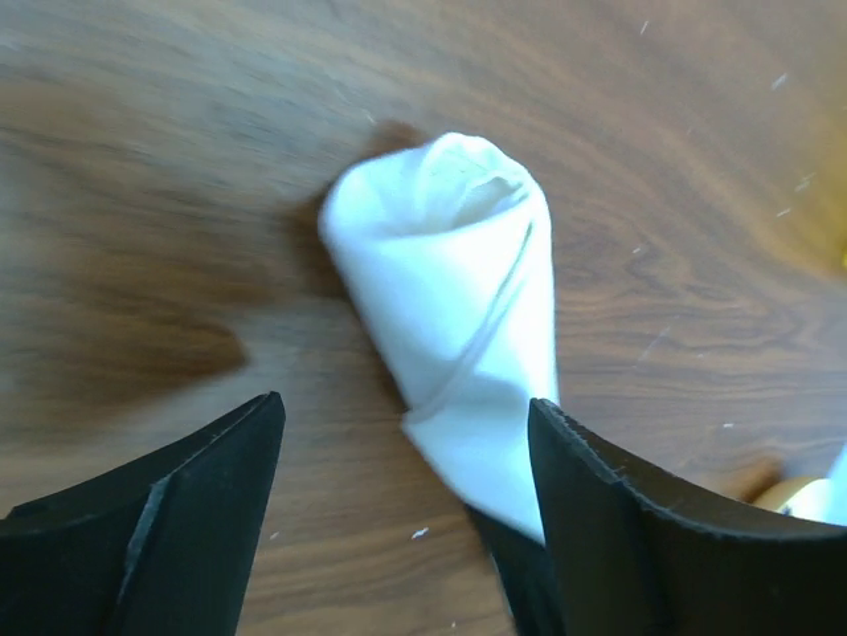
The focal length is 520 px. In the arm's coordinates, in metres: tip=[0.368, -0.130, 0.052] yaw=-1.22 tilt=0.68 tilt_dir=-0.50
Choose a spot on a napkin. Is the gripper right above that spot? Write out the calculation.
Napkin: at (450, 305)
Spot straight below the gripper: (347, 352)
Gap right in the image ≈ 0.017 m
Gap up in the image ≈ 0.028 m
Image right, in the arm's axes = (cos(yaw), sin(yaw)) = (cos(-1.22), sin(-1.22)) = (0.344, -0.939)
Image up, in the arm's axes = (-sin(yaw), cos(yaw)) = (0.939, 0.344)
Move = gap right * image right + gap up * image up = 0.017 * (0.344, -0.939) + 0.028 * (0.939, 0.344) = (0.032, -0.006) m
Target = tip + move = (0.368, -0.130) + (0.032, -0.006) = (0.400, -0.136) m
Distance to move = sqrt(0.032^2 + (-0.006)^2) = 0.033 m
Lined up (within 0.02 m)? 0.033 >= 0.02, so no
